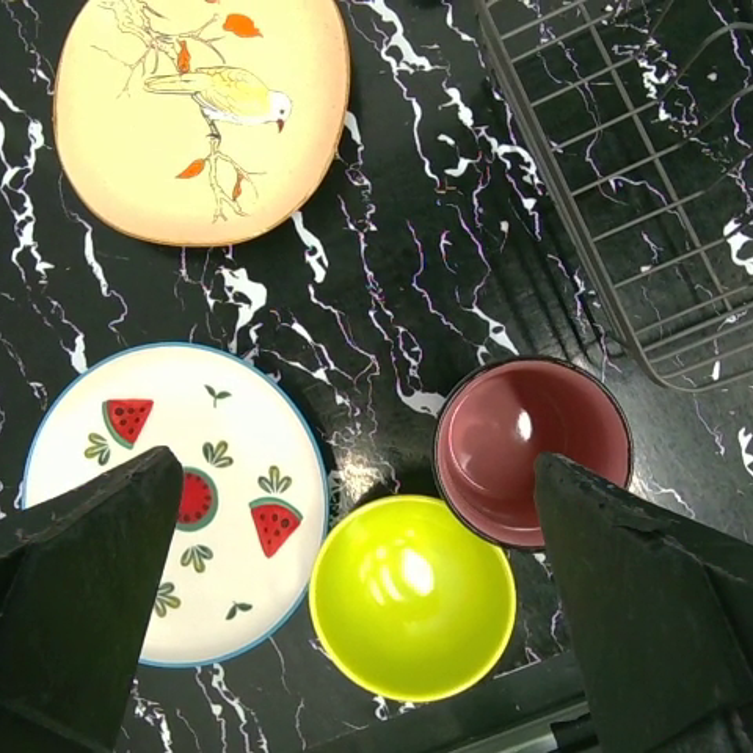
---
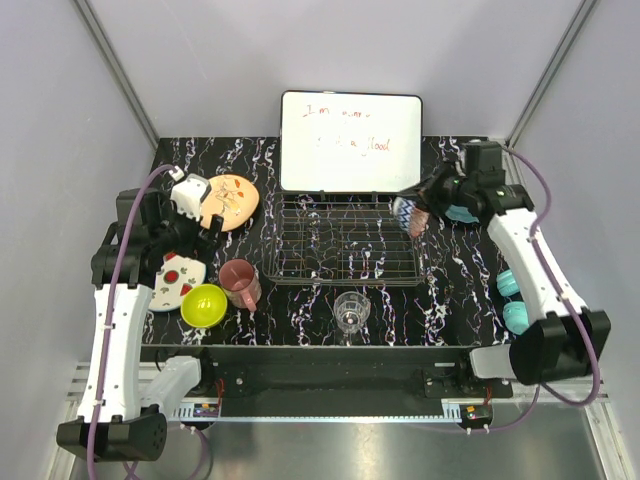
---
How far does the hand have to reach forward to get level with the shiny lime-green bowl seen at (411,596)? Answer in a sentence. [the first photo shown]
Projected onto the approach axis, the distance from the fingertips to the shiny lime-green bowl seen at (411,596) comes to 58 millimeters.
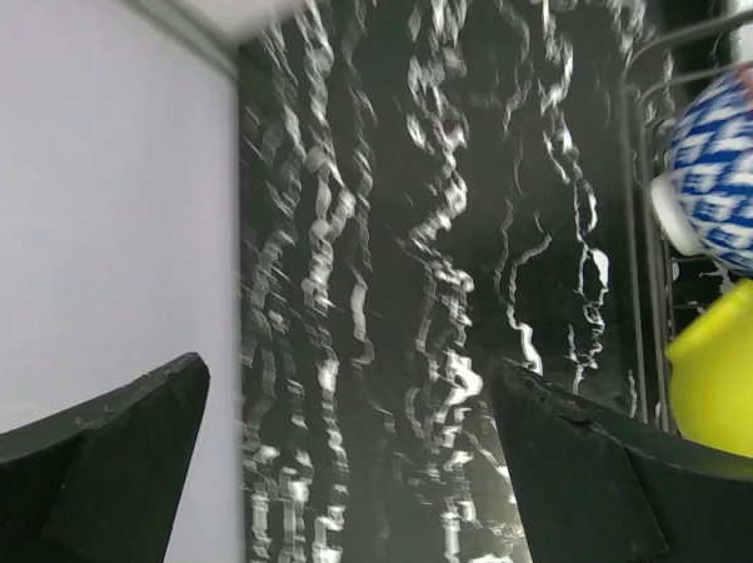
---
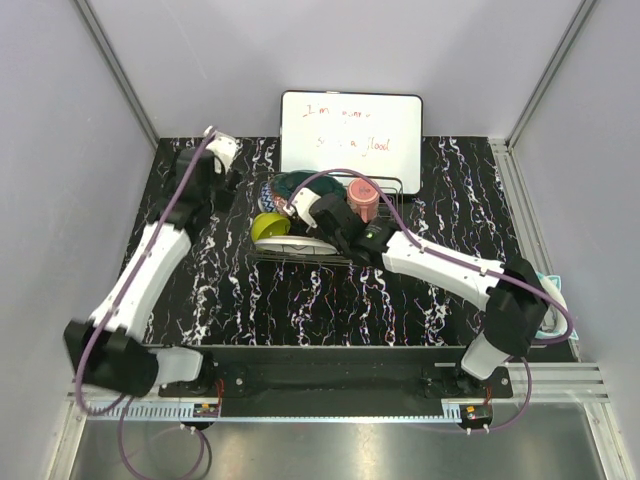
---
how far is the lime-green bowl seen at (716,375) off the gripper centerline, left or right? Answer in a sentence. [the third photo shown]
Lining my fingers up with the lime-green bowl seen at (716,375) takes a sideways move of 167 millimeters right.
